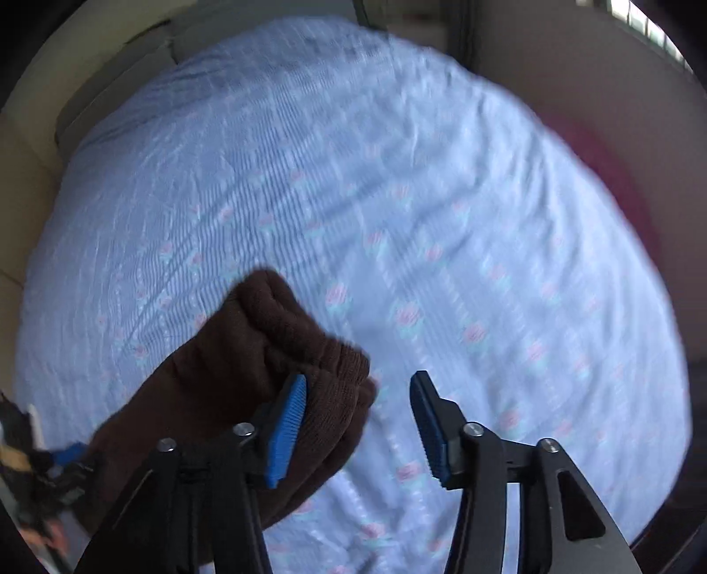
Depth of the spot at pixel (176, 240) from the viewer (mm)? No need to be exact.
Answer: 323 millimetres.
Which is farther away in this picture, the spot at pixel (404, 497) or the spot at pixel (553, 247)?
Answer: The spot at pixel (553, 247).
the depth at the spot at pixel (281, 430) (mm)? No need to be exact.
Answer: 81 millimetres.
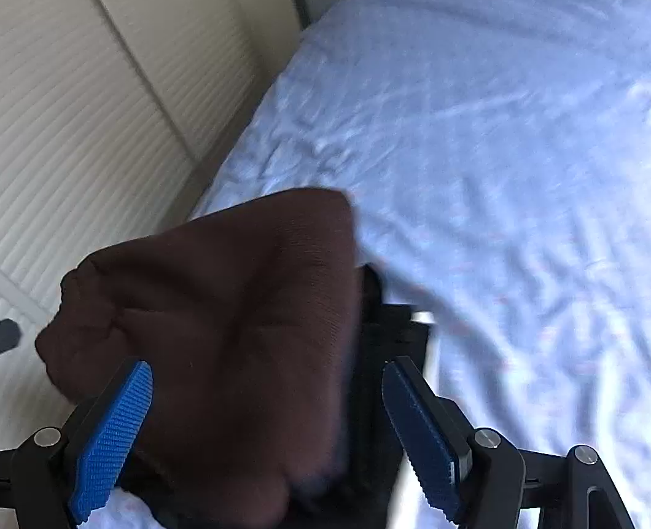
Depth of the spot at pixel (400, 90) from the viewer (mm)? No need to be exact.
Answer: 762 millimetres.
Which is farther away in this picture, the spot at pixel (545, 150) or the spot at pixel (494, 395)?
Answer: The spot at pixel (545, 150).
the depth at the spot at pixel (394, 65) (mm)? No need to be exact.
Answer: 855 millimetres.
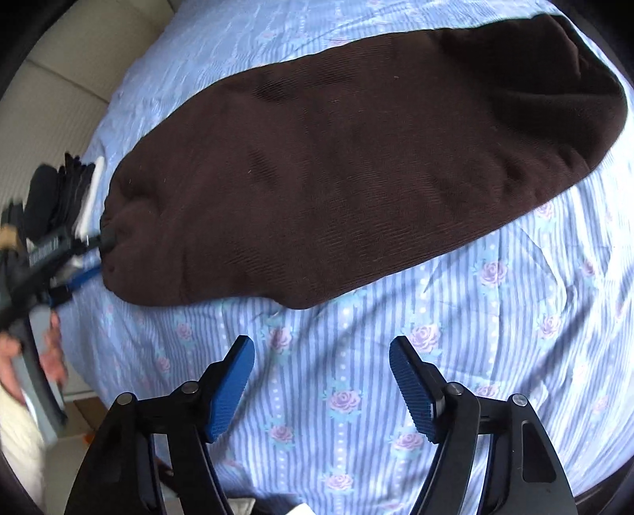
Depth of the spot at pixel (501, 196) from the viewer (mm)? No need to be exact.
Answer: 119 millimetres.
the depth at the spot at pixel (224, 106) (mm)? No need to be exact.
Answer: 158 millimetres.
